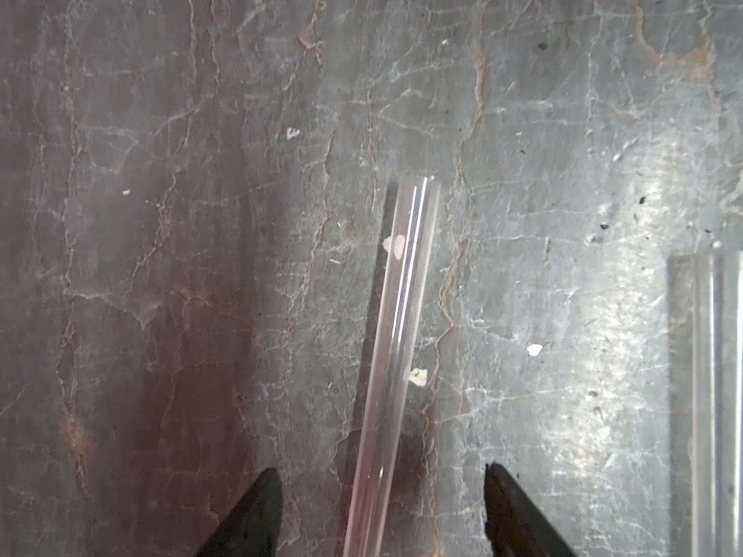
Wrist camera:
- Can you tell me how I should move the hand, sideways, vertically and forward or back, to get to the test tube located at (x=415, y=208), in m?
- 0.012 meters to the right, 0.054 meters up, 0.069 meters forward
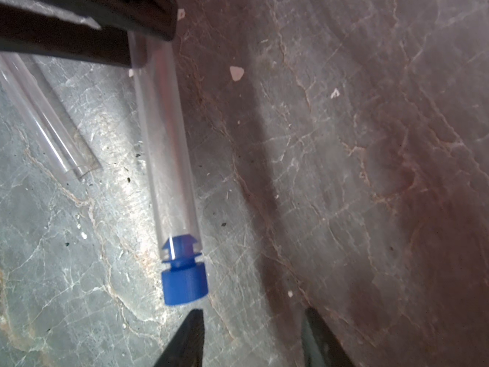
- Can you tell me how I should move the hand, sideways, vertically and forward or back, to get to the blue stopper, in m?
- 0.022 meters to the left, 0.022 meters up, 0.002 meters back
